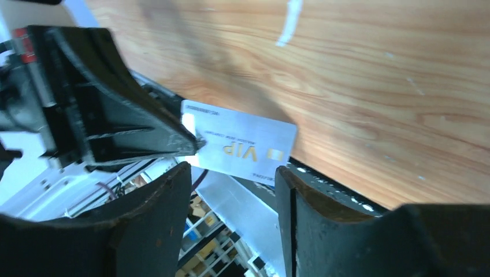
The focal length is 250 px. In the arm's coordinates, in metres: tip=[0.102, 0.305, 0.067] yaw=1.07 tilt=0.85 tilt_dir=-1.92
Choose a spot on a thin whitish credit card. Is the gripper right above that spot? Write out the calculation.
Thin whitish credit card: at (245, 150)
Going straight down, the gripper lands at: (296, 116)
Offset right in the image ≈ -0.016 m
Offset up in the image ≈ -0.028 m
Image right, in the arm's axes = (cos(yaw), sin(yaw)) = (cos(1.07), sin(1.07)) = (0.480, 0.877)
Image up, in the arm's axes = (-sin(yaw), cos(yaw)) = (-0.877, 0.480)
Move = offset right × image right + offset up × image up = -0.016 × (0.480, 0.877) + (-0.028) × (-0.877, 0.480) = (0.017, -0.027) m
New position = tip + move = (0.102, 0.305) + (0.017, -0.027) = (0.119, 0.278) m
Distance to move = √(0.017² + (-0.027)²) = 0.032 m
Lined up (within 0.02 m)? 0.032 ≥ 0.02, so no
